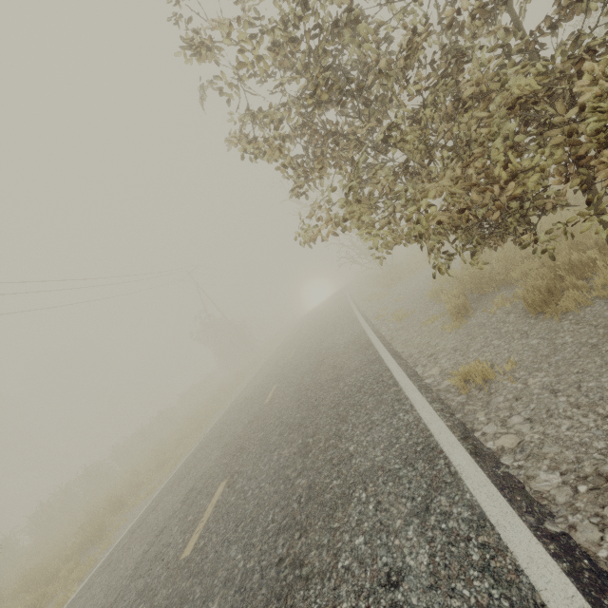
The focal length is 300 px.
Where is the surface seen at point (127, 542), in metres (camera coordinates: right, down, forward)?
(-3.54, 4.80, 6.11)

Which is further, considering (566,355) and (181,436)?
(181,436)

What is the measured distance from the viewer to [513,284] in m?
5.69

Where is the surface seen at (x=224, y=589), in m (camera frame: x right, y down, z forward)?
(-0.76, 2.75, 2.93)

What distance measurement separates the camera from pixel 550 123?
8.94ft

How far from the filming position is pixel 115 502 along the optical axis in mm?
9938

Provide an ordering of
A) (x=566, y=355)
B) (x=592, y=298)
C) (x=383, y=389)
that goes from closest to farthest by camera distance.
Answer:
(x=566, y=355)
(x=592, y=298)
(x=383, y=389)

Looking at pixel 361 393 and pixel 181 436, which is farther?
pixel 181 436

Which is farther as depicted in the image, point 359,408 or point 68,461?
point 68,461

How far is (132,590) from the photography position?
4.10 meters

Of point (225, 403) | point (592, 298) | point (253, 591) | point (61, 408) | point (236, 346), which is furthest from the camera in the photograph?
point (61, 408)

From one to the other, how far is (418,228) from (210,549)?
445cm

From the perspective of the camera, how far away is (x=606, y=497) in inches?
73.3

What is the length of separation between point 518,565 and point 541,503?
1.73ft

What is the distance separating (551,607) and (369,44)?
14.7ft

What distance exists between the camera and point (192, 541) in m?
4.18

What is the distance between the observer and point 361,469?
3311 millimetres

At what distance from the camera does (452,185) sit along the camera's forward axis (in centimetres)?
285

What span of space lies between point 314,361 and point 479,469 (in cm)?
739

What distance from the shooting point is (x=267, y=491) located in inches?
162

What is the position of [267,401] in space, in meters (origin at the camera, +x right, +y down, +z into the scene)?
(-1.07, 2.86, 8.92)

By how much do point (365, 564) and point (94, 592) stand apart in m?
5.52
